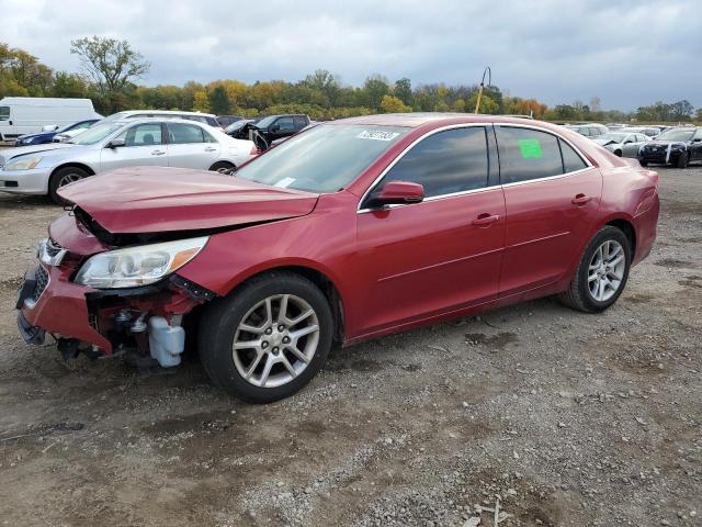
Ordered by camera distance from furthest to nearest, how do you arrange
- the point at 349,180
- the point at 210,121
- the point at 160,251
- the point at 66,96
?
the point at 66,96 → the point at 210,121 → the point at 349,180 → the point at 160,251

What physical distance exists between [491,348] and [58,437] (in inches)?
110

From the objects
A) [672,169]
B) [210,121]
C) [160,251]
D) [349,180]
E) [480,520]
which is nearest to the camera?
[480,520]

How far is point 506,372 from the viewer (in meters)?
3.75

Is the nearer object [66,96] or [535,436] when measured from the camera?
[535,436]

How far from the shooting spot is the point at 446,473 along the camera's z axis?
106 inches

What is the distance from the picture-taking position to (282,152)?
14.4 ft

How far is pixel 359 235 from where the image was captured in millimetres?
3340

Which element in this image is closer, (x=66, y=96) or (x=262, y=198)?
(x=262, y=198)

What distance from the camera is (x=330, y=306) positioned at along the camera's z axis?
135 inches

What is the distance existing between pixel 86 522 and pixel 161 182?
1.90m

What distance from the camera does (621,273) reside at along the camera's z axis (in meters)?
4.88

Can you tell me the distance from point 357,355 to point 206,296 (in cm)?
139

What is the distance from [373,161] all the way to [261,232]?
92 centimetres

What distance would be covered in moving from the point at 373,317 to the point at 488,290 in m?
0.99

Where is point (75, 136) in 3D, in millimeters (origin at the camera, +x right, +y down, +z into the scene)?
(-5242, -2408, 10867)

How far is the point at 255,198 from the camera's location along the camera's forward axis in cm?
321

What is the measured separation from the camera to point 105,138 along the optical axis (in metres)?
9.78

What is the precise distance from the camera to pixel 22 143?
58.5 ft

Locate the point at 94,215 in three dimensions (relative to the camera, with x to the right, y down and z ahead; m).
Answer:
(-1.28, -0.24, 2.86)

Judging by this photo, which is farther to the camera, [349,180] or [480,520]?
[349,180]

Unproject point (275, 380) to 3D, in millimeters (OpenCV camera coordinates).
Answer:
(-429, 666, 3262)

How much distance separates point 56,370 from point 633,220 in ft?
14.8
